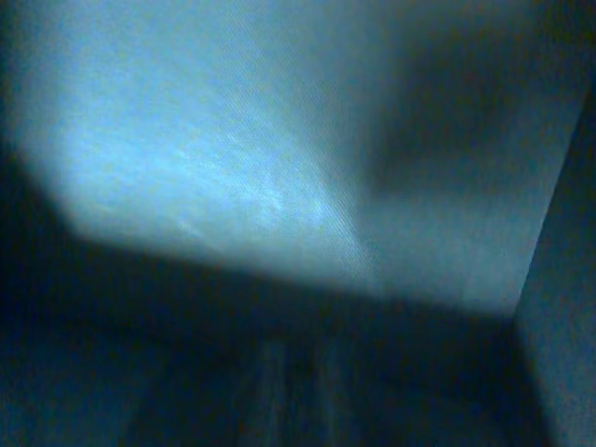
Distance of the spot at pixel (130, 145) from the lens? From the lens, the spot at pixel (130, 145) is about 0.136 m away.
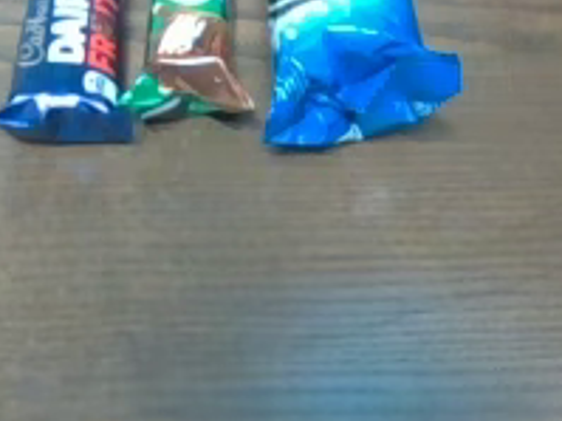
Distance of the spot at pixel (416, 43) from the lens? From the lens, the spot at pixel (416, 43) is about 0.260 m away.
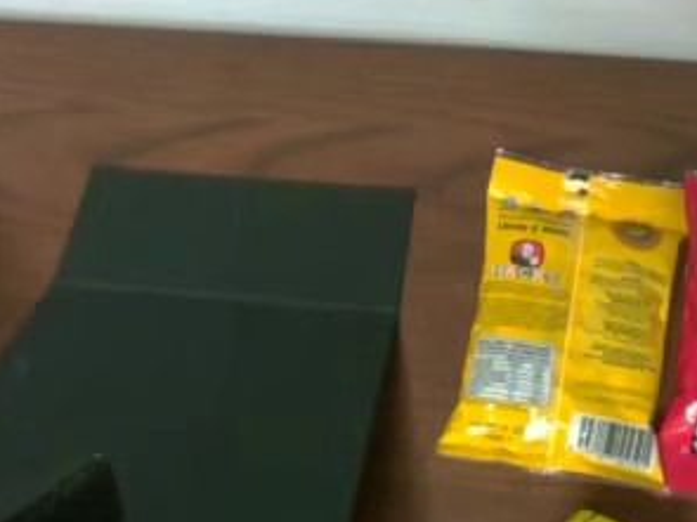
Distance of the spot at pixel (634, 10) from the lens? From the lens, the spot at pixel (634, 10) is about 0.459 m away.
